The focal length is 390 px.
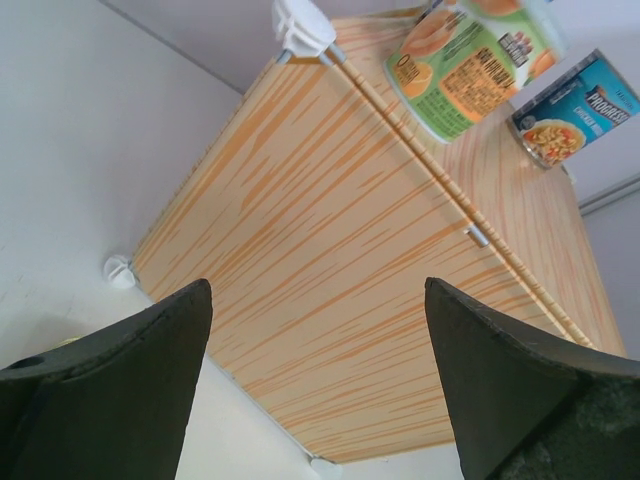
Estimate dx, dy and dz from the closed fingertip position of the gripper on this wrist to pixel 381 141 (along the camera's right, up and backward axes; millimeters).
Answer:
(35, 74, -67)

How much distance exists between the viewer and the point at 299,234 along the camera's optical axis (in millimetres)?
274

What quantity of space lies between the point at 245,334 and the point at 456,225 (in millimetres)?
223

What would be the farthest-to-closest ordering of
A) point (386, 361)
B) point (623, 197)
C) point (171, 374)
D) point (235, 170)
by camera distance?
point (623, 197) > point (386, 361) > point (235, 170) > point (171, 374)

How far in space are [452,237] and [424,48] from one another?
117 millimetres

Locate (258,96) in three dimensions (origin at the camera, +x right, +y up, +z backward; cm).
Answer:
(-3.8, 8.6, -23.1)

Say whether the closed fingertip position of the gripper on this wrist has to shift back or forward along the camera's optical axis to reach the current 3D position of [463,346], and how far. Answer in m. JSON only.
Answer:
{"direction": "back", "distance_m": 0.041}

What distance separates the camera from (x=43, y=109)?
0.420m

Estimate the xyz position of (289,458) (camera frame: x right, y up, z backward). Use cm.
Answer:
(-3.6, -23.4, -41.5)

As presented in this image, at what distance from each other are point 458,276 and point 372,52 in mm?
155

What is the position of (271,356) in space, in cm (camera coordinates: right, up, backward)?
(-4.8, -10.8, -36.1)

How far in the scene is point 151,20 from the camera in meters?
0.601

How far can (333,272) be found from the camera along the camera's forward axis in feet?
0.918

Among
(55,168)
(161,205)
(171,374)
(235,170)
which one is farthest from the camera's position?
(161,205)

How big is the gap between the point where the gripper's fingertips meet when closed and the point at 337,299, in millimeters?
145

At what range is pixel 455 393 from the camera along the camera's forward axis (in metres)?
0.116

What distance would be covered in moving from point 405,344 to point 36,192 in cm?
37.4

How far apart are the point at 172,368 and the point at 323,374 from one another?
253 millimetres

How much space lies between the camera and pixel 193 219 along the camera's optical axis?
0.309 metres

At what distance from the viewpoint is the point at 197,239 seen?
320 millimetres

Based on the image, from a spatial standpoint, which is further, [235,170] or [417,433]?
[417,433]

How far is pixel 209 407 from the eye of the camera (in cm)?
38.5

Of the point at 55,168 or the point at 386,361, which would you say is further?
the point at 55,168

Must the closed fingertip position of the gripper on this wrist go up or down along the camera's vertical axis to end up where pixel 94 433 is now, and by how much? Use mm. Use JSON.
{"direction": "down", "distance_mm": 18}

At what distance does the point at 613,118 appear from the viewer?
1.361 ft

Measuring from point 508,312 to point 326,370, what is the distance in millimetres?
165

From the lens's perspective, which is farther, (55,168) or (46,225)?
(55,168)
